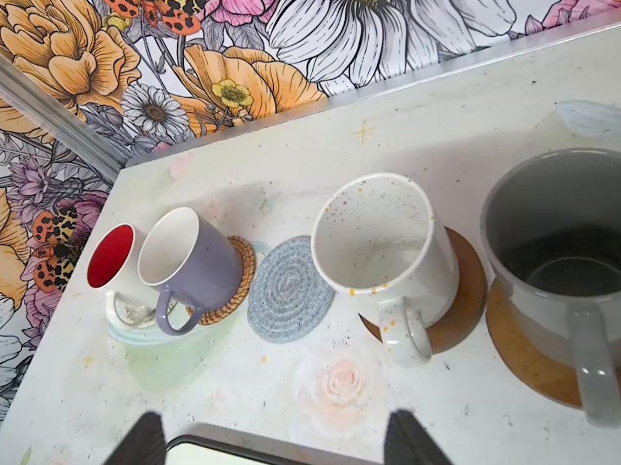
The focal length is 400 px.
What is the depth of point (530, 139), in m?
0.366
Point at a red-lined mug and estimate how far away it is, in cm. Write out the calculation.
Location: (131, 297)
Edges: (110, 230), (130, 328)
Size in pixels = sqrt((130 - 110)^2 + (328 - 230)^2) = 100 px
Actual size: about 12.4 cm
Depth = focal length * actual size / size in pixels = 400 * 12.4 / 100 = 49.6 cm
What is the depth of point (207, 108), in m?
0.673
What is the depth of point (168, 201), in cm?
65.3
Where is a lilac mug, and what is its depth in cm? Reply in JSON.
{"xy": [187, 263], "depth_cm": 40.2}
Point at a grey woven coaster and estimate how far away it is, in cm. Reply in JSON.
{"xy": [291, 295], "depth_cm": 41.8}
